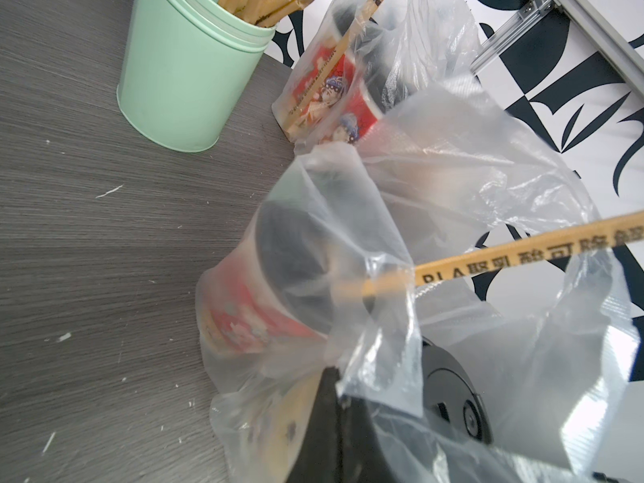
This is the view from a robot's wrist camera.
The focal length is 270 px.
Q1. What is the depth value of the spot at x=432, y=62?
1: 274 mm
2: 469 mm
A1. 1

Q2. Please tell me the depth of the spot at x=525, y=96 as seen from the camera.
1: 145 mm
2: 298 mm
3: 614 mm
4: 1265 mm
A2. 3

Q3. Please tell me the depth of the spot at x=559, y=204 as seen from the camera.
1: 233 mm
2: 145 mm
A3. 2

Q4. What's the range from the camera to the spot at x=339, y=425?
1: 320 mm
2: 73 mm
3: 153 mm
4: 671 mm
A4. 2

